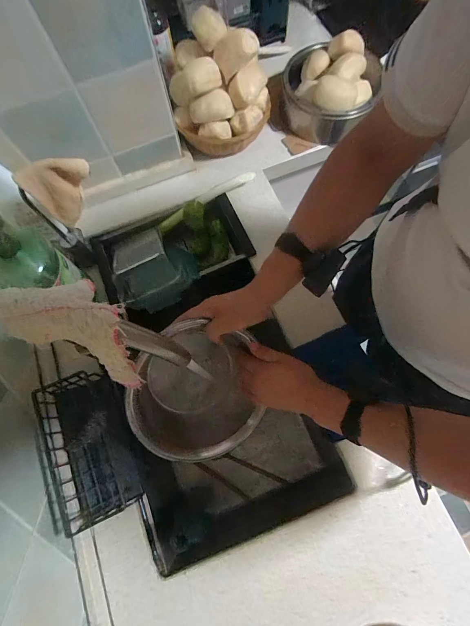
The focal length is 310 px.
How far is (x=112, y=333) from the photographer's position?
283mm

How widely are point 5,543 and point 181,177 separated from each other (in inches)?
29.62

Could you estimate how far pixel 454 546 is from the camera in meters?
0.51

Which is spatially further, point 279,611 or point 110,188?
point 110,188

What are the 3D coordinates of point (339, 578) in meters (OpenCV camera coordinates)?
(0.170, 0.433, 0.502)

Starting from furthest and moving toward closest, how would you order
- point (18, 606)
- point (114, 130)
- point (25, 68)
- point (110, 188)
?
point (110, 188) > point (114, 130) > point (25, 68) > point (18, 606)

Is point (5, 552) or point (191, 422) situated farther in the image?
point (191, 422)

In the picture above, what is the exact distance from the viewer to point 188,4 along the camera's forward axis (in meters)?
0.73

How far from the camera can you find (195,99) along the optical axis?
657 millimetres

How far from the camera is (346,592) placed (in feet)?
1.63

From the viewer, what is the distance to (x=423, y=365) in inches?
21.00

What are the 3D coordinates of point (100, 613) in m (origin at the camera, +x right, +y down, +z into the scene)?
(-0.212, 0.473, 0.486)

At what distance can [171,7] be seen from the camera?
71.1cm

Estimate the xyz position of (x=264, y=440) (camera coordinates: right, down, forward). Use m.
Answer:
(0.072, 0.316, 0.762)

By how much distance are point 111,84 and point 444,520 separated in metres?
0.96

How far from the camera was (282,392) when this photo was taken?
0.50 m

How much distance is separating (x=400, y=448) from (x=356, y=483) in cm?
21.8

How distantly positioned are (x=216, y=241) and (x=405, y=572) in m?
0.72

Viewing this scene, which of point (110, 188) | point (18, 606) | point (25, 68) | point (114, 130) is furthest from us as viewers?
point (110, 188)

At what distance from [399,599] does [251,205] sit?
2.586 feet

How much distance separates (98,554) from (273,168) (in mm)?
878

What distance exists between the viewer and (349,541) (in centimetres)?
51.7
